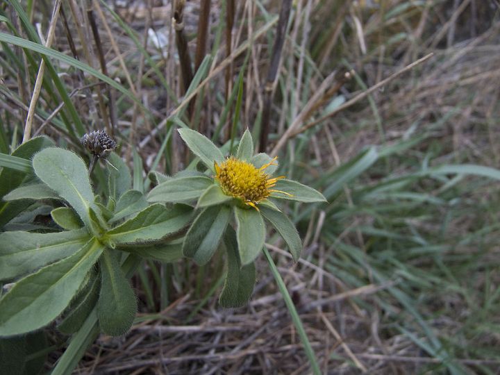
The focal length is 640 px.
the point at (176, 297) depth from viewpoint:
13.5 inches
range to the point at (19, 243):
8.7 inches
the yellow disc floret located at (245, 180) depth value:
9.0 inches
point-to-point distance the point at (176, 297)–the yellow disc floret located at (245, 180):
5.3 inches
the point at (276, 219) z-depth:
9.2 inches
